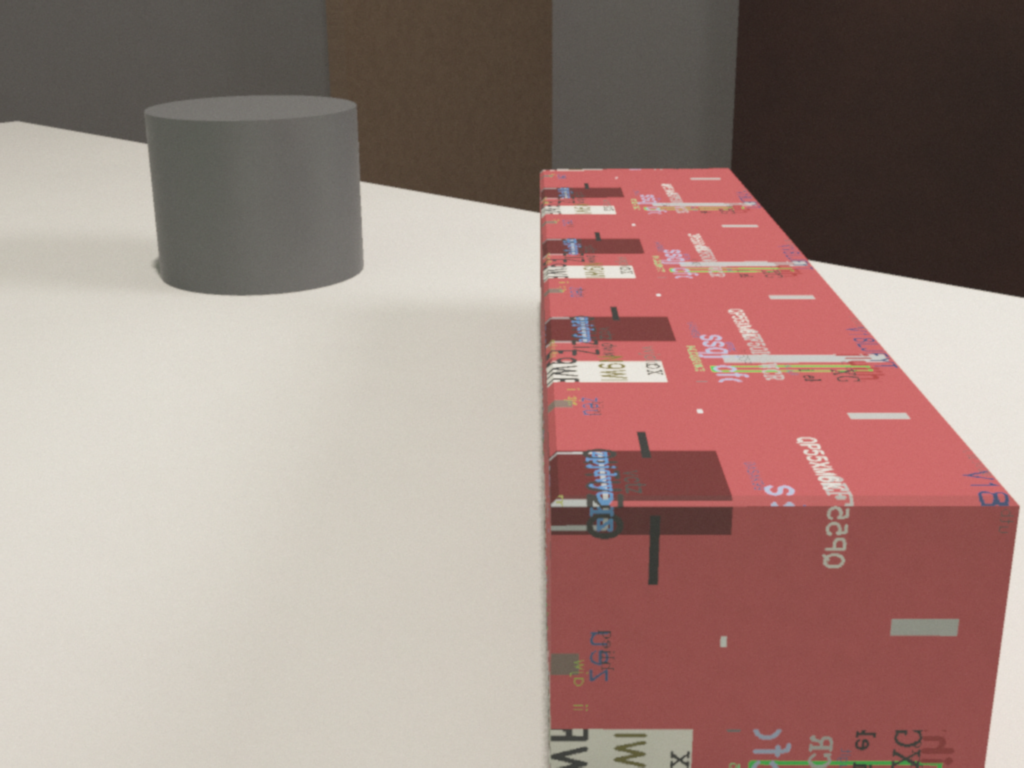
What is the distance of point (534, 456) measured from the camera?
23.2 centimetres

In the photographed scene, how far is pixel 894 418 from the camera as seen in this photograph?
0.147 m

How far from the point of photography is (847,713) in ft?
0.440

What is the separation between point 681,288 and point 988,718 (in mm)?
88

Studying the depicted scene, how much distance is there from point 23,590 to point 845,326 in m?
0.125

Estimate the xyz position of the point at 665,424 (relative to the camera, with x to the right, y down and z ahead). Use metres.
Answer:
(0.018, 0.005, 0.146)

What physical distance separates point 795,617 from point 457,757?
0.043 m

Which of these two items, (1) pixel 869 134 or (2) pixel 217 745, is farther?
(1) pixel 869 134

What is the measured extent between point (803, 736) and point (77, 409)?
0.173m

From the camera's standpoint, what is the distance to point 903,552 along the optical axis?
0.128 metres

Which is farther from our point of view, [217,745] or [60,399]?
[60,399]

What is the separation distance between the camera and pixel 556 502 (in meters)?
0.127

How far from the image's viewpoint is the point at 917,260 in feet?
8.054

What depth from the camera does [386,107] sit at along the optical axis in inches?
89.23

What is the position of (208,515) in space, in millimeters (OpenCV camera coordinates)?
(-50, 22, 209)

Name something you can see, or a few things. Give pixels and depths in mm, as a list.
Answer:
- box (747,502): 127 mm

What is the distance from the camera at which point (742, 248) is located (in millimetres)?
229
